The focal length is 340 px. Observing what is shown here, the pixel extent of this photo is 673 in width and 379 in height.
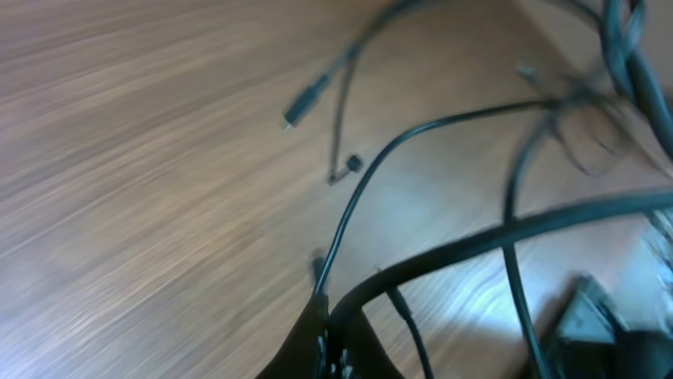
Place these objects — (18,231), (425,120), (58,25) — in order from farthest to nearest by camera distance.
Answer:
(425,120)
(58,25)
(18,231)

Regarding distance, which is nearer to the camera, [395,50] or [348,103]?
[348,103]

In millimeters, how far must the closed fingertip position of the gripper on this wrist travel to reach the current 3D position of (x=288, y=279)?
291

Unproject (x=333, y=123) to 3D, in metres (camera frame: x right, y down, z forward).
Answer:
(-0.005, -0.091, 0.465)

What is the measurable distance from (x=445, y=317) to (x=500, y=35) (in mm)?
560

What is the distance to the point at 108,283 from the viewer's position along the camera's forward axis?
317 mm

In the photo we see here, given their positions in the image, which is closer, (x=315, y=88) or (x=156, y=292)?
(x=156, y=292)

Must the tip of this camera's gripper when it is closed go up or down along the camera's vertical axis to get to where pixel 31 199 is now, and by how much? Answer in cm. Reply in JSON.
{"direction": "up", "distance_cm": 2.5}

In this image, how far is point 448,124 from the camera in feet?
1.766

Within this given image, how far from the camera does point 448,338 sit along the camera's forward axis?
41.5 centimetres

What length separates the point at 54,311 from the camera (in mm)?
297

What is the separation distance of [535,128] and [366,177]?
0.368 m

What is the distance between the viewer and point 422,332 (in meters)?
0.407

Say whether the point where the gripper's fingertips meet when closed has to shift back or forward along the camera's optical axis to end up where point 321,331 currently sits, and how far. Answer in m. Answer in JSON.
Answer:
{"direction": "back", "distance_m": 0.023}

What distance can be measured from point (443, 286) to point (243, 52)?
0.405 m

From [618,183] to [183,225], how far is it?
0.754 meters

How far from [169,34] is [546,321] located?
2.083 ft

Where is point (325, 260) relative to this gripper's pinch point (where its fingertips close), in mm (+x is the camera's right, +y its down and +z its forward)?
(-13, 47, 301)

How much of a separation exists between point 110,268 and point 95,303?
32 mm

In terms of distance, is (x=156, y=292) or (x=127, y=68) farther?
(x=127, y=68)

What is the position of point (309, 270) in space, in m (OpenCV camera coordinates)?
(-0.031, 0.090, 0.386)

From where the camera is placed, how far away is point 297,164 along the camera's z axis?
425mm

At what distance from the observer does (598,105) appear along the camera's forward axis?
0.707 meters

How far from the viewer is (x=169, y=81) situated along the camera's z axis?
406 mm

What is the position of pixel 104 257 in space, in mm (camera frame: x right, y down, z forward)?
(-223, 64, 323)

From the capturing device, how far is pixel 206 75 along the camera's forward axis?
1.396ft

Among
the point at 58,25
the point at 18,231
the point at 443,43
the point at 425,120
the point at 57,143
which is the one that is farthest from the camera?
the point at 443,43
